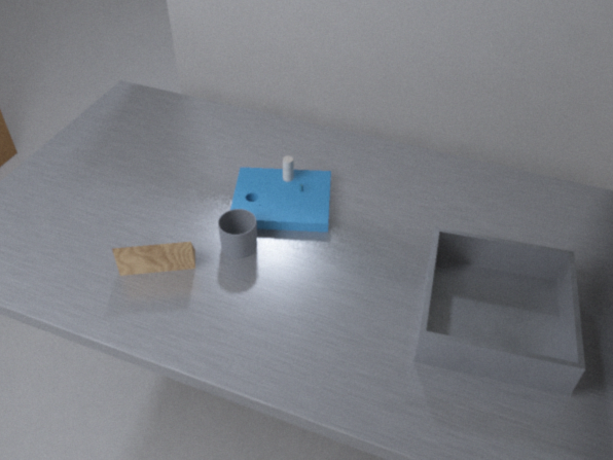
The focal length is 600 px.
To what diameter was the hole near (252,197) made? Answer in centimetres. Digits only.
2.4
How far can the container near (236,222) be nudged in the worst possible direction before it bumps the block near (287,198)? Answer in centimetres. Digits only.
1.2
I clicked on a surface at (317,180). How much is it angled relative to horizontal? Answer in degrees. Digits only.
0
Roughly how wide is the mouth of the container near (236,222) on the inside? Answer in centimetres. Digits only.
6.0
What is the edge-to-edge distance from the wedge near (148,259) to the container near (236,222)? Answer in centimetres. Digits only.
4.3
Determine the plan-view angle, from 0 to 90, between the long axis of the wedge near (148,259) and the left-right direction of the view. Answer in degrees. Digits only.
8
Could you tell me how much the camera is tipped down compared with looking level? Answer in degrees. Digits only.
44
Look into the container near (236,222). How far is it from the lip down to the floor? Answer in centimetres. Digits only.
5.3
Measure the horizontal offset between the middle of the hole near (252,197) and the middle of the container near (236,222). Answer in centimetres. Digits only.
10.2
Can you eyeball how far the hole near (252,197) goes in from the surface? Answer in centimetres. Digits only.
1.9
